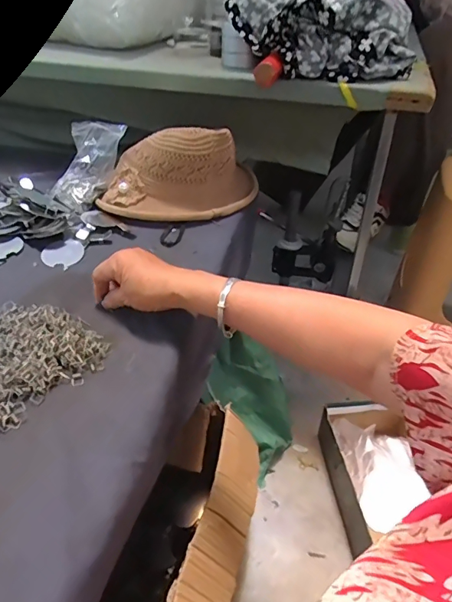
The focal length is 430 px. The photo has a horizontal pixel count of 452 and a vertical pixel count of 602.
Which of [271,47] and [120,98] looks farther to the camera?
[120,98]

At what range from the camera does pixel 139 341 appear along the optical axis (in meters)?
0.47

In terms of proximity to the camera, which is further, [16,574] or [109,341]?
[109,341]

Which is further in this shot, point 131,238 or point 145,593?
point 145,593

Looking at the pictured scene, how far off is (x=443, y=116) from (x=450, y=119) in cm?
3.8

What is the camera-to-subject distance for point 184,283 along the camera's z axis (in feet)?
1.44

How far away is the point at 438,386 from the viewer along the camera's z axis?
27.7cm

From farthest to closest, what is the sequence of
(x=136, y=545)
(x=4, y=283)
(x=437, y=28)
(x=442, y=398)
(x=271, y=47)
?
(x=437, y=28), (x=136, y=545), (x=271, y=47), (x=4, y=283), (x=442, y=398)

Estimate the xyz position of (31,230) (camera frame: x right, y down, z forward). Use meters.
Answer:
(-0.275, -0.100, 0.613)

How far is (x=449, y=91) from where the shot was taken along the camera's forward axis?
3.259ft

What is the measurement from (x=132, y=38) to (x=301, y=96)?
1.030 feet

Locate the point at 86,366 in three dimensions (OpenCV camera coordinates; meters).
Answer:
(-0.141, 0.066, 0.440)

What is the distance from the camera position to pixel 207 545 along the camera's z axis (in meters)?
0.57

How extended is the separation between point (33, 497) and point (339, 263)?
922 mm

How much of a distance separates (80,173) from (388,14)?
482 millimetres

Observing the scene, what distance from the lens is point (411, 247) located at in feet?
3.86

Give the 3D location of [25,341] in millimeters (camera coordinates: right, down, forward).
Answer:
(-205, 41, 445)

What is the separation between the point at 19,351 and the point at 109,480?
0.17m

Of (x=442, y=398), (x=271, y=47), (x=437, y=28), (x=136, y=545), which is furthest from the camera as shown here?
(x=437, y=28)

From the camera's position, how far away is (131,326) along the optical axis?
19.23 inches

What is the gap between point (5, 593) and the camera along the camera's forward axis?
297mm

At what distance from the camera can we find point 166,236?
2.047ft

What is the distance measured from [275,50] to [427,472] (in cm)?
56.4
